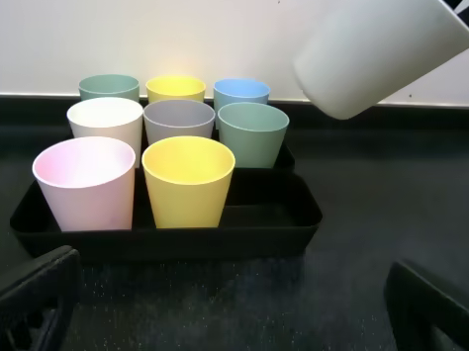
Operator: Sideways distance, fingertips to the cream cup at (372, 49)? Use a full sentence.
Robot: To be in line with the cream cup at (372, 49), the fingertips should slide 8 cm to the right.
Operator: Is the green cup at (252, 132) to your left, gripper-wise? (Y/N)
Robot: N
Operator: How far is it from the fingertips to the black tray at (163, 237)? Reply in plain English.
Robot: Straight-line range from the fingertips to the black tray at (163, 237): 17 cm.
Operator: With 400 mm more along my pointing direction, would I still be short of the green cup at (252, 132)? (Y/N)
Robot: N
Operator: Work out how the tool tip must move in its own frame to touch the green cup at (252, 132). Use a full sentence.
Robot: In the end effector's own frame, reaching the green cup at (252, 132) takes a move of 2 cm to the right, 3 cm down and 23 cm forward.
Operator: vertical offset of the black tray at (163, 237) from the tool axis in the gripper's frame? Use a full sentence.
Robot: In the gripper's frame, the vertical correction needed to align with the black tray at (163, 237) is 9 cm down.
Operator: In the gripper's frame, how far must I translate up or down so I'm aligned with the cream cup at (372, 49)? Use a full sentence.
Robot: The TCP, moving up or down in the tool frame to center on the cream cup at (372, 49), needs to go 6 cm up.
